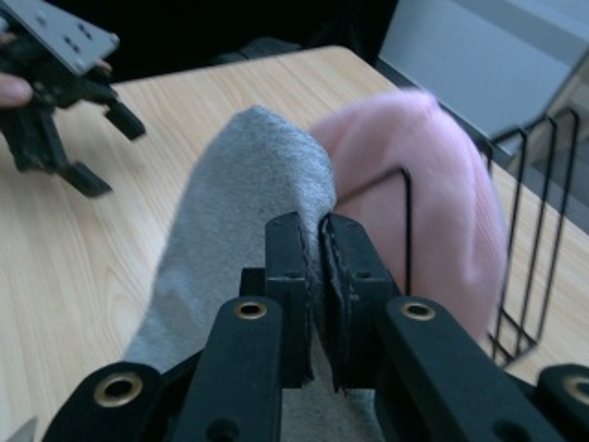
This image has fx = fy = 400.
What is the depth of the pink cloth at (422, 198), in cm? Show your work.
Actual span ≈ 12.3 cm
Edge pixels: (347, 107), (500, 291)
Span in pixels = √((500 − 347)² + (291 − 107)²) = 239 px
Depth = focal length × actual span / span in pixels = 400 × 12.3 / 239 = 20.6 cm
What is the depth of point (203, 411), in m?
0.05
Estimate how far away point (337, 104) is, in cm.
55.6
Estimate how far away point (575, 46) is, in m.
1.15
